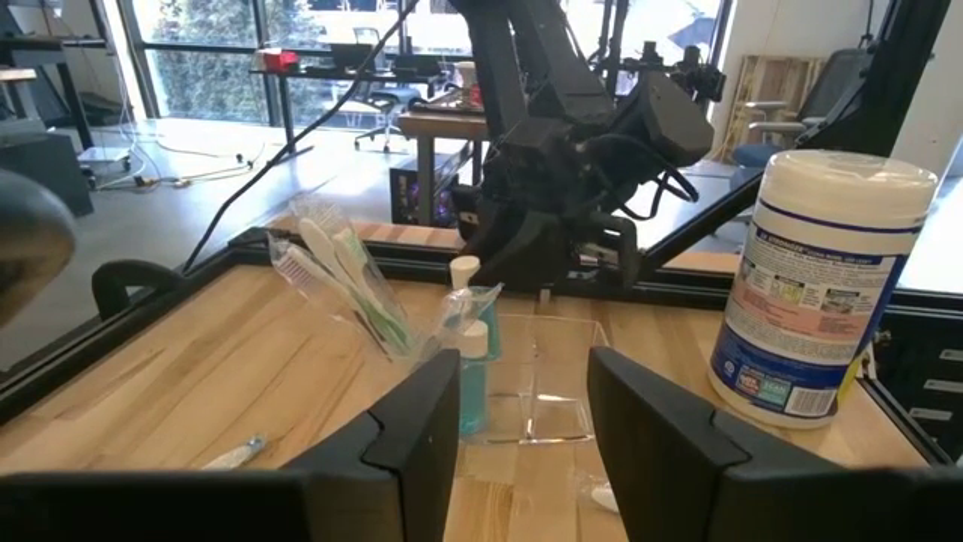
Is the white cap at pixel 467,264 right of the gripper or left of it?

left

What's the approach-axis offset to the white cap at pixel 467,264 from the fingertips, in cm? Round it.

26

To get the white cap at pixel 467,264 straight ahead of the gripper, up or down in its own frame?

down

